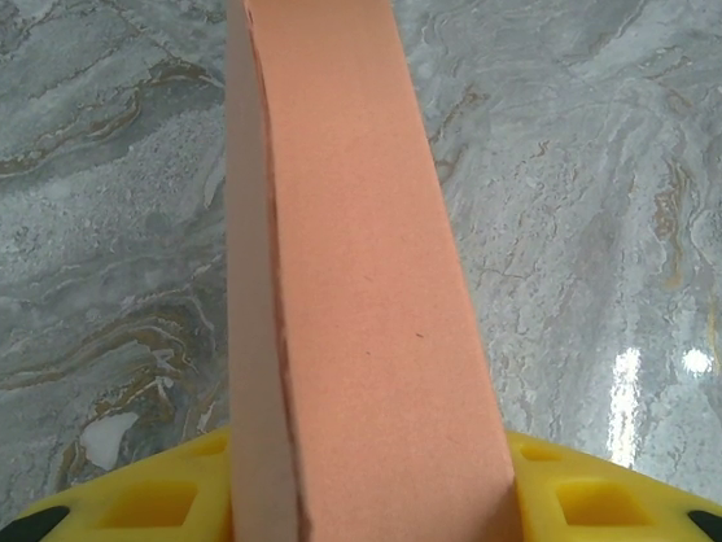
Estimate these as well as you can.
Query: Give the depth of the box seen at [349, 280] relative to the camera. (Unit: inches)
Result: The box seen at [349, 280] sits about 3.1 in away.
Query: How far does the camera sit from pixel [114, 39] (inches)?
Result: The depth is 11.8 in.
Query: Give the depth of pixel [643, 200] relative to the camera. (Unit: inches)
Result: Approximately 9.7 in.
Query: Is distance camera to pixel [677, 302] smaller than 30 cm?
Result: yes
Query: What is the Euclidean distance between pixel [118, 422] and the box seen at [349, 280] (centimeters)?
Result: About 16.0 cm, straight-line.
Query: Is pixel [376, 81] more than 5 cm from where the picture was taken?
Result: yes
